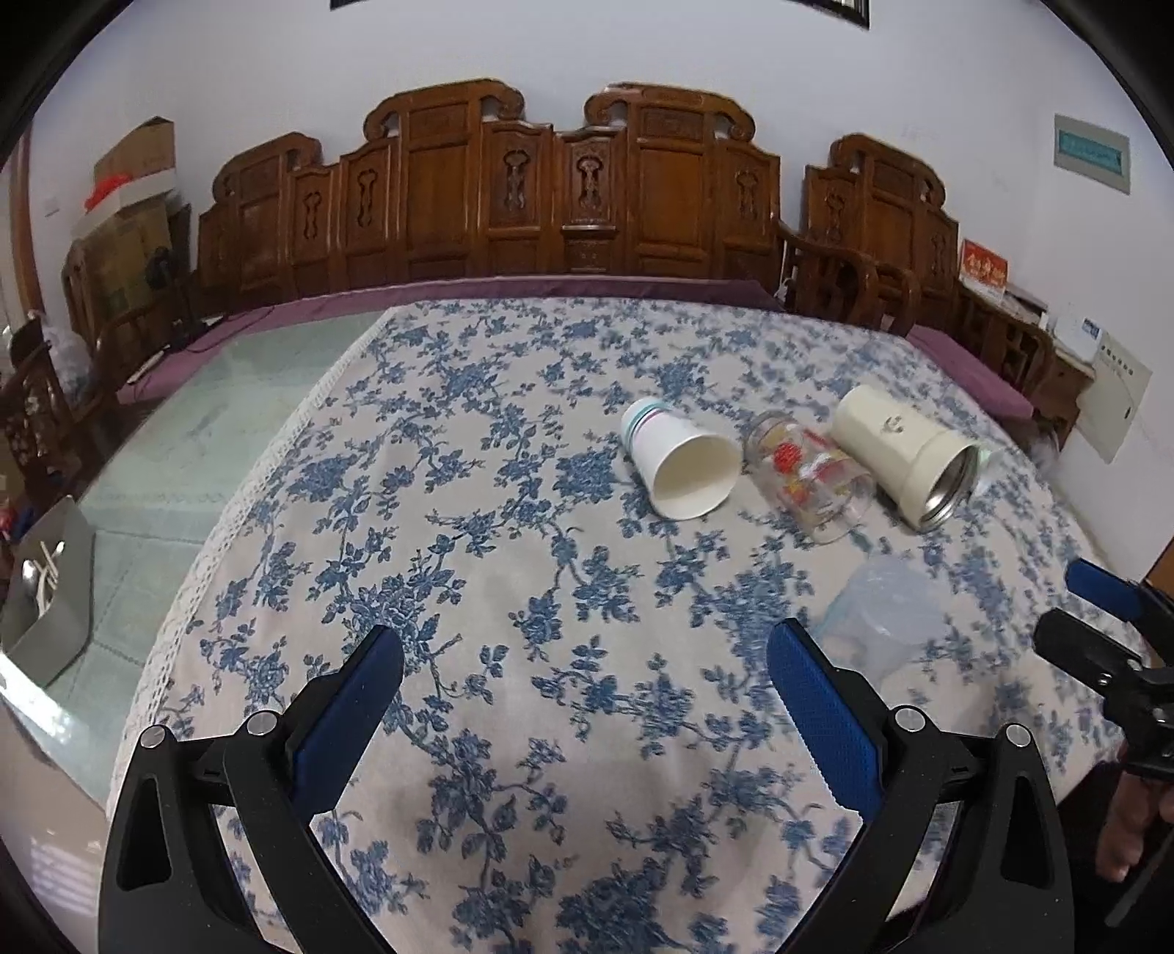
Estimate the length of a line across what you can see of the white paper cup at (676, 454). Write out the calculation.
True span ≈ 6.0 cm
Edge pixels: (650, 500), (694, 423)
Span in the image = √((694 − 650)² + (500 − 423)²) = 89 px
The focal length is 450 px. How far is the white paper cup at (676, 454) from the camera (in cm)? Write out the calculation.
Distance = focal length × true span / span in the image = 450 × 6.0 / 89 = 30.3 cm
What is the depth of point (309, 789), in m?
0.056
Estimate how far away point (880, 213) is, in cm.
107.4
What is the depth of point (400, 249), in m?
1.175
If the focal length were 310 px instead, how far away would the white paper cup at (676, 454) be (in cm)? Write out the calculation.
Distance = focal length × true span / span in the image = 310 × 6.0 / 89 = 20.9 cm
